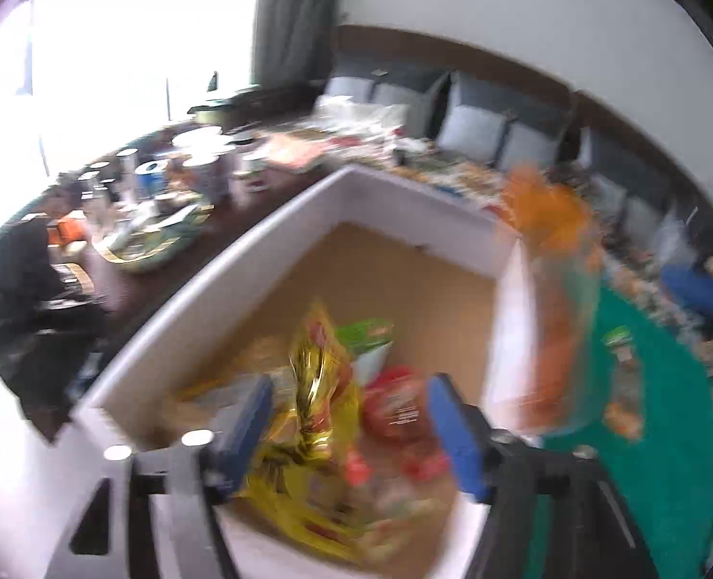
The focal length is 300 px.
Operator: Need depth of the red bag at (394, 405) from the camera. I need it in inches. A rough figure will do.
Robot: The depth is 10 inches.
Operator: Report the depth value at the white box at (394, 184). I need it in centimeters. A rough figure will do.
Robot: It's about 43 centimeters away.
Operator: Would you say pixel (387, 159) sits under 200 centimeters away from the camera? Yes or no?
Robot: Yes.
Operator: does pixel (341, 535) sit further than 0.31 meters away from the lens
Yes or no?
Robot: No.
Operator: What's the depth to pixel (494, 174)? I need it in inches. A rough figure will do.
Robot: Around 44 inches.
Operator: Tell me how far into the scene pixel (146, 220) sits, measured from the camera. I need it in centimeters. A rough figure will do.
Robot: About 45 centimeters from the camera.
